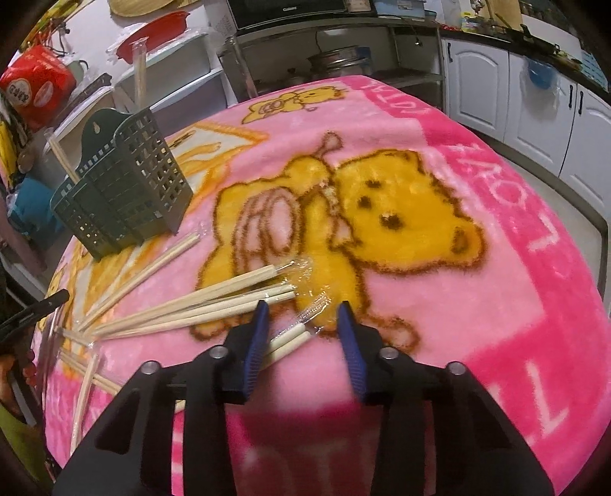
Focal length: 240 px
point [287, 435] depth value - 0.08 metres
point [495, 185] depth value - 0.15 metres
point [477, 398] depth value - 0.05 metres
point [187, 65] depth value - 0.50 metres
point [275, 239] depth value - 0.17 metres
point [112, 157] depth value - 0.14 metres
